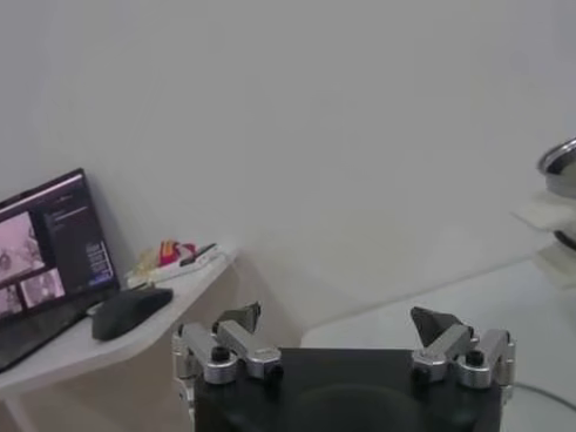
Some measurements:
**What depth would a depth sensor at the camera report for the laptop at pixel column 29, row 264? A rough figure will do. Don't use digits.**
eight hundred twenty-one millimetres

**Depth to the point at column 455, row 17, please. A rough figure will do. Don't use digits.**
five hundred ninety-five millimetres

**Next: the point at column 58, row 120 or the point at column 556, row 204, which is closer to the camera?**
the point at column 556, row 204

